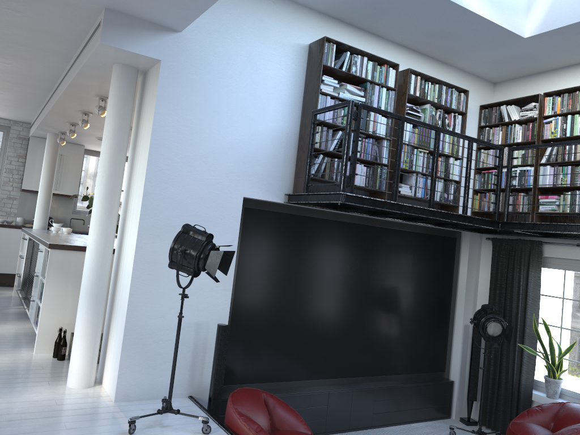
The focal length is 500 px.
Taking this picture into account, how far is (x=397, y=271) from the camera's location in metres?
6.14

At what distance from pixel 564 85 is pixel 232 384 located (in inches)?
205

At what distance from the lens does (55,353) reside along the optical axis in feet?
17.6

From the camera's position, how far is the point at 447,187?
239 inches

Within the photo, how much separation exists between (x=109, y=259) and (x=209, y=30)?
235 centimetres

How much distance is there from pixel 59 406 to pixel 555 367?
5.14 meters

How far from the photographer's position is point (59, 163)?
10.3m

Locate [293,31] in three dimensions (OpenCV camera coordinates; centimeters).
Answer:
(4, -173, 525)

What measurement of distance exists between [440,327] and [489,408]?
3.61 ft

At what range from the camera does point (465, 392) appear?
660cm

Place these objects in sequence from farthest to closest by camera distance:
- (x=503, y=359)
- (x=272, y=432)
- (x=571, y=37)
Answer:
(x=503, y=359), (x=571, y=37), (x=272, y=432)

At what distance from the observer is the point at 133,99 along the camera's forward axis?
190 inches

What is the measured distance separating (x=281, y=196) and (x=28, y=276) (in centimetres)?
436

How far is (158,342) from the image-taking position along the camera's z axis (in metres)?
4.46

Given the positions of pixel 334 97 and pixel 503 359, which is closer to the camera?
pixel 334 97

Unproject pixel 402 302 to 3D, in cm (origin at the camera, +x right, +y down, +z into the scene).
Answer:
(138, 129, 618)

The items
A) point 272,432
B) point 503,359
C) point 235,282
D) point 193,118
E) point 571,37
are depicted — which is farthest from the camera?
point 503,359

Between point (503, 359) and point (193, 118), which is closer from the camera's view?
point (193, 118)

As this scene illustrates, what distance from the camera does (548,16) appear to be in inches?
208

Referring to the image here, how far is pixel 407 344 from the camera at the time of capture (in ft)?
20.4

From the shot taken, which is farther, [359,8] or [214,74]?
[359,8]

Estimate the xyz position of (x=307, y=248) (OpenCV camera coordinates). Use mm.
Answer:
(194, 560, 5452)

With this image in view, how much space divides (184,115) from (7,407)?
2.78m
